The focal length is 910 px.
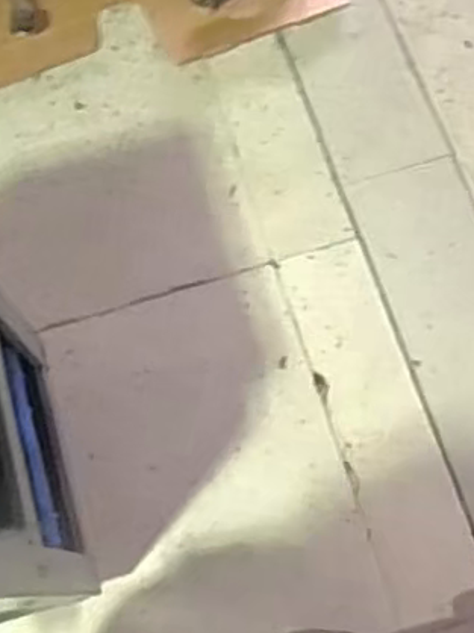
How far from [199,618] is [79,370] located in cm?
38.9

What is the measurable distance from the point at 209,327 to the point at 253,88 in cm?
40.3

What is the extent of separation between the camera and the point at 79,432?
1.336 m

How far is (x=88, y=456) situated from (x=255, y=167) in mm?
516

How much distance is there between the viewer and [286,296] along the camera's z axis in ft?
4.595

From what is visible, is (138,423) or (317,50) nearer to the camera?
(138,423)

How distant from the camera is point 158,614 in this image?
4.225 feet

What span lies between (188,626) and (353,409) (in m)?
0.379

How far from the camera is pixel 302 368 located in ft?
4.497

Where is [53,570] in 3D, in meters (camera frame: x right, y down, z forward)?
(-0.186, 0.255, 0.931)

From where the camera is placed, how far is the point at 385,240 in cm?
140.9

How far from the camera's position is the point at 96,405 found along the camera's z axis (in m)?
1.352

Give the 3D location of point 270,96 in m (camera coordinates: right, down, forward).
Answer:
(0.054, -0.359, 1.463)

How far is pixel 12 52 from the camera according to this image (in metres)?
1.515

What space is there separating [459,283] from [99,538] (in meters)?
0.646

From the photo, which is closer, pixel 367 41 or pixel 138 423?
pixel 138 423

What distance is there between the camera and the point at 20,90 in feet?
4.951

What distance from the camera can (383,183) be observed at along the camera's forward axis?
142.9 cm

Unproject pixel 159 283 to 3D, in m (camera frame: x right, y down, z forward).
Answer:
(-0.120, -0.051, 1.406)

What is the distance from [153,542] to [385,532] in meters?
0.323
